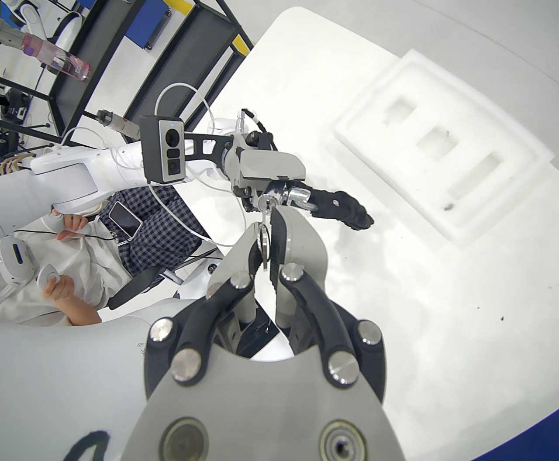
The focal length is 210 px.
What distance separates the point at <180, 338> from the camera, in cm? 6.4 centimetres
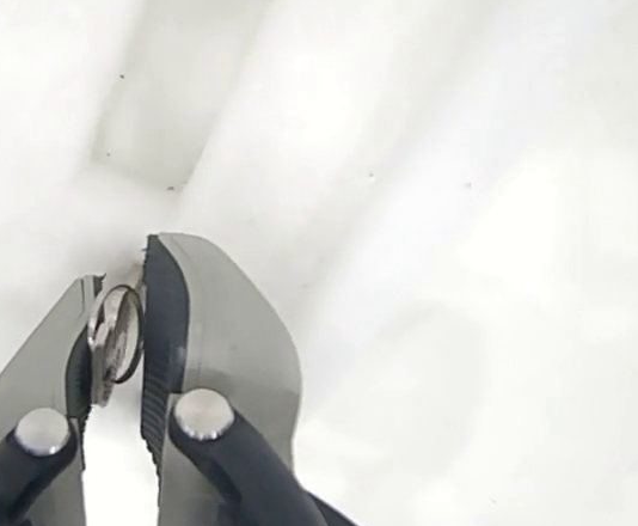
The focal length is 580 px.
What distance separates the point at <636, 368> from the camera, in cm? 19.9 centimetres
